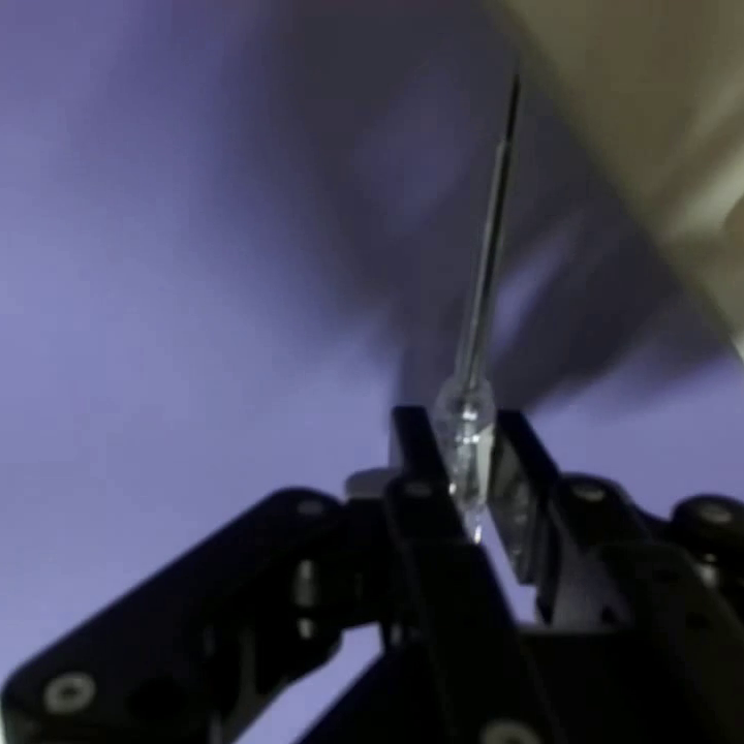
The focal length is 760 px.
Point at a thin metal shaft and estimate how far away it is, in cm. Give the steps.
Location: (470, 360)
Edges: (466, 390), (513, 75)
Size in pixels = sqrt((513 - 466)^2 + (390 - 75)^2) = 318 px
Physical size ≈ 6.5 cm
Distance from the camera = focal length * physical size / size in pixels = 760 * 6.5 / 318 = 15.5 cm
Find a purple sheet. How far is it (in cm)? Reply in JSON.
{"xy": [94, 323], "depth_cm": 18.8}
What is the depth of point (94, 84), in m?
0.160
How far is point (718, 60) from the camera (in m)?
0.138
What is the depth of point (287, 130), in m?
0.158
